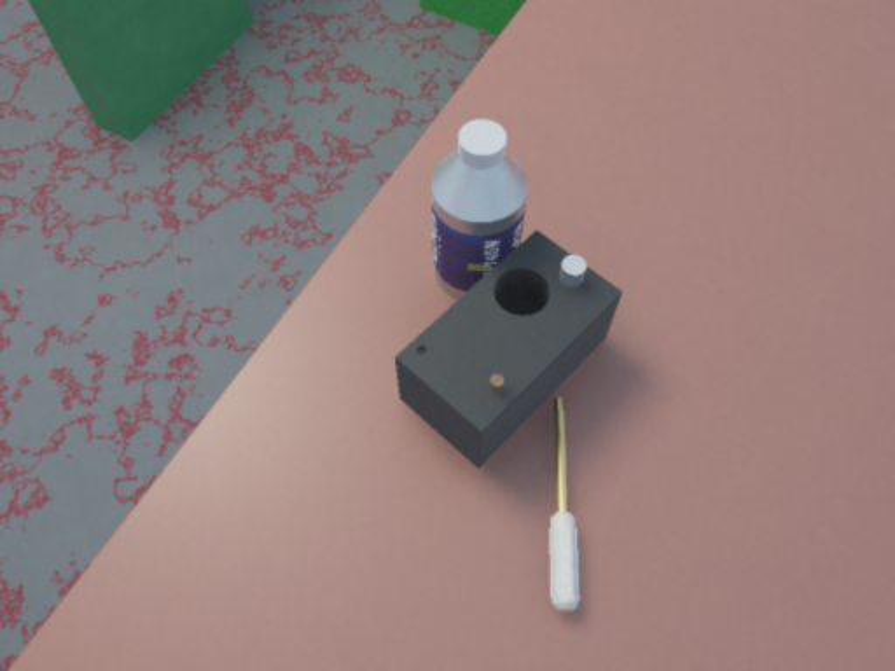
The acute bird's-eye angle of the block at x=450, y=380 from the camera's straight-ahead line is 43 deg.
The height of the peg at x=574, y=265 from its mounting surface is 1.5cm.
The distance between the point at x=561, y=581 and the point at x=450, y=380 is 14.2cm.
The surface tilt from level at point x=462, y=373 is 0 deg.
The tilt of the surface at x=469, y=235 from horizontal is 90 deg.
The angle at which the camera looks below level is 60 deg.
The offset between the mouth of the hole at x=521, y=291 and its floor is 3.8cm.
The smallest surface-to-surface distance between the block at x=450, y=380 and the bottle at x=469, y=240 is 0.5cm.
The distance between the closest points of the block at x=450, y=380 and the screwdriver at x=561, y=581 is 0.6cm.
